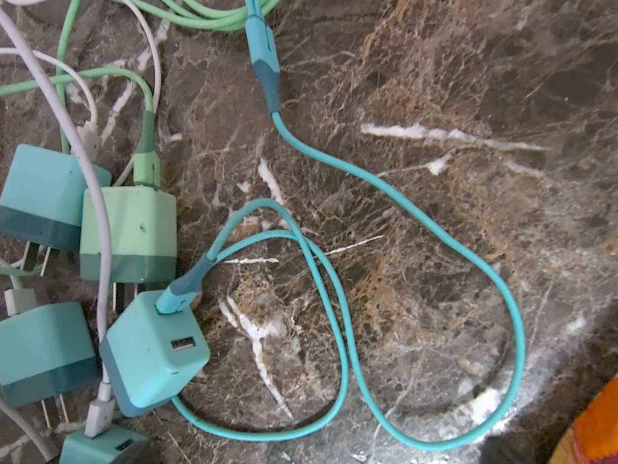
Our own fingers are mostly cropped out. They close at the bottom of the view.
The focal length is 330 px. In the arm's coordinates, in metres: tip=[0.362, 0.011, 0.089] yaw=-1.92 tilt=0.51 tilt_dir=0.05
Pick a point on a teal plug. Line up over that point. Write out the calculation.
Teal plug: pixel (45, 355)
Where the gripper would land: (346, 374)
Error right in the image ≈ -0.154 m
Error up in the image ≈ 0.009 m
Image right, in the arm's axes = (cos(yaw), sin(yaw)) = (cos(-1.92), sin(-1.92)) = (-0.342, -0.940)
Image up, in the arm's axes = (-sin(yaw), cos(yaw)) = (0.940, -0.342)
Move = error right × image right + error up × image up = -0.154 × (-0.342, -0.940) + 0.009 × (0.940, -0.342) = (0.061, 0.142) m
Goal = tip + move = (0.362, 0.011) + (0.061, 0.142) = (0.423, 0.153) m
Length of the move = √(0.061² + 0.142²) = 0.155 m
Lined up already (within 0.02 m)? 0.155 ≥ 0.02, so no
